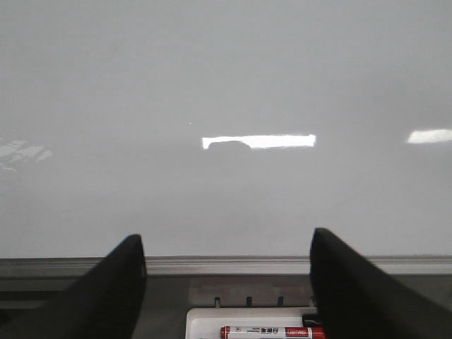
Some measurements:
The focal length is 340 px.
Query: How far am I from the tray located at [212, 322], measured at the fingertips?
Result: 36.3 centimeters
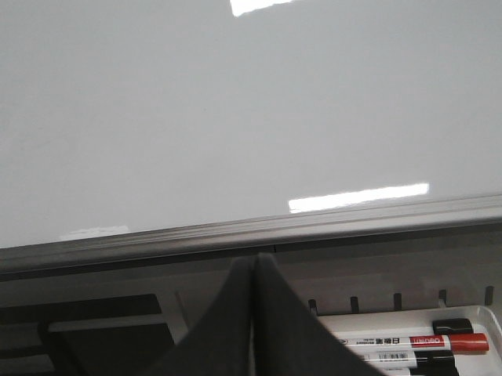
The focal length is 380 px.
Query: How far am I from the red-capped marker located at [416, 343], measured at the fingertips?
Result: 29.7 centimeters
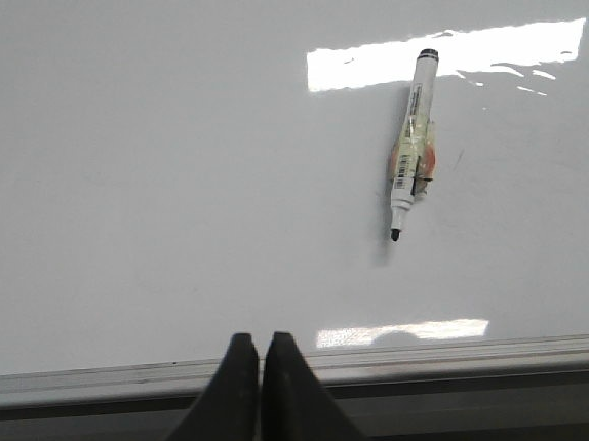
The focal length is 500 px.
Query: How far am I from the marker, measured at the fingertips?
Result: 24.6 centimeters
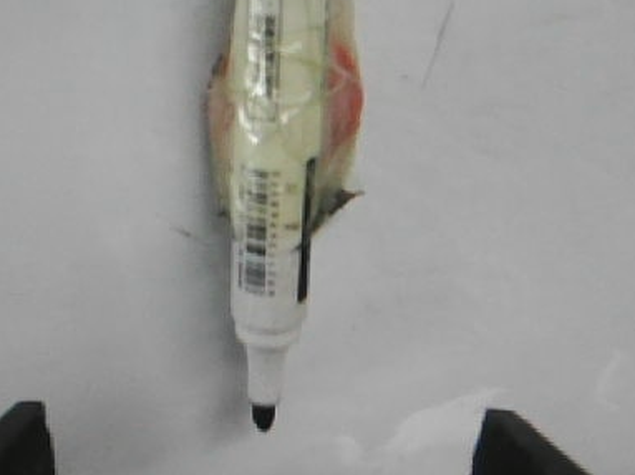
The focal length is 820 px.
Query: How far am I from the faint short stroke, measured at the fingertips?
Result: 9.2 centimeters
